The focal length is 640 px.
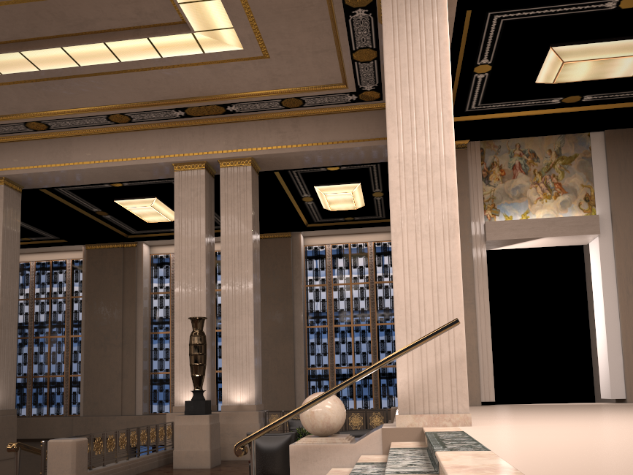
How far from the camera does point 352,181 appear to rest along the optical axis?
1637 centimetres

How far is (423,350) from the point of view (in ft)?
21.2

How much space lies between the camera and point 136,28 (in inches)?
441

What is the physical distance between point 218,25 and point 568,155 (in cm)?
728

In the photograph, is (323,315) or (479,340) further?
(323,315)

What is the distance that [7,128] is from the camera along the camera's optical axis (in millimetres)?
14379

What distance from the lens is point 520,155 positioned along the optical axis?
1343 centimetres

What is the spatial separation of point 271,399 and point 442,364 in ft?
45.5

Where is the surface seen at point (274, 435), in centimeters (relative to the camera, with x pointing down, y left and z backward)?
(252, 53, -795)

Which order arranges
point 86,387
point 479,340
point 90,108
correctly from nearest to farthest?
point 479,340, point 90,108, point 86,387

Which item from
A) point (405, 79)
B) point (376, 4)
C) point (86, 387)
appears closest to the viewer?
point (405, 79)

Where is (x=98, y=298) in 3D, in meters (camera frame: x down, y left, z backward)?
(2.00, 7.20, -20.99)

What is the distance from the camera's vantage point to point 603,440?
4.37m

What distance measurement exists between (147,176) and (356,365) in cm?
901

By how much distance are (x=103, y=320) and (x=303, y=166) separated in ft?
32.8

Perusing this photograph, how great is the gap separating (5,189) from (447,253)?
1187 cm

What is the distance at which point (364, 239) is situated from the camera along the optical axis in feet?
68.6

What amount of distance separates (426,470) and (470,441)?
2.14 ft

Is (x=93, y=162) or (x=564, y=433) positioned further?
(x=93, y=162)

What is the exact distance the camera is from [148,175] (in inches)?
591

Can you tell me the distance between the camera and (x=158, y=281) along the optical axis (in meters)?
21.5

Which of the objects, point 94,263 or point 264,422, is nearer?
point 264,422

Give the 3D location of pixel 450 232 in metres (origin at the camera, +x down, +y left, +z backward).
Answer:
(-0.04, -1.37, -6.69)
